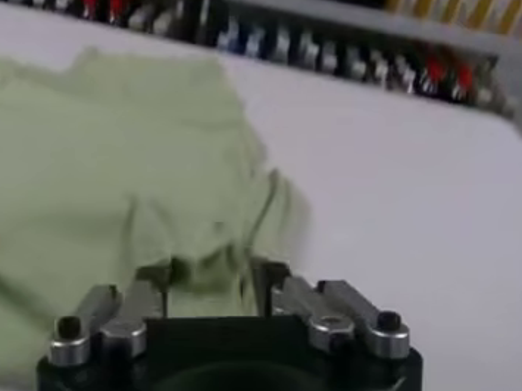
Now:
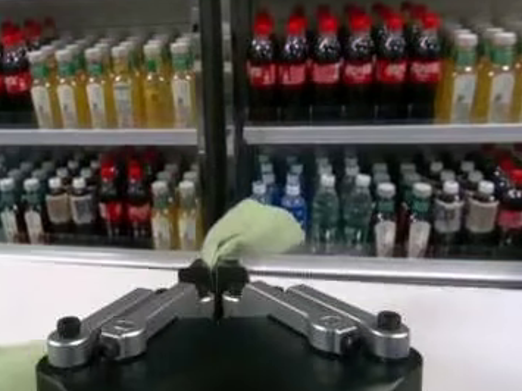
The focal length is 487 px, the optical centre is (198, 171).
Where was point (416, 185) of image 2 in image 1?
[355, 65]
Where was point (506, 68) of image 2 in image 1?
out of view
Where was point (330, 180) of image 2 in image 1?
[285, 45]
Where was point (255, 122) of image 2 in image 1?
out of view
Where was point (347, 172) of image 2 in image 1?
[301, 41]
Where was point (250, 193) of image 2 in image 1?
[216, 42]
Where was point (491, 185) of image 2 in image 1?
[413, 76]
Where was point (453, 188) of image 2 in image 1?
[383, 72]
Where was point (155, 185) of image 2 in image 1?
[132, 20]
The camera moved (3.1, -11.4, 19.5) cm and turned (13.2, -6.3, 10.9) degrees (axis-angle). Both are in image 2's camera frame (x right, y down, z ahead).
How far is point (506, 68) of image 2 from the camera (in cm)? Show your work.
Same point in image 1: out of view, so can't triangulate
Depth ≈ 102.2 cm
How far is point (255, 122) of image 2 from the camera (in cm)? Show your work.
Same point in image 1: out of view, so can't triangulate
Depth ≈ 114.0 cm
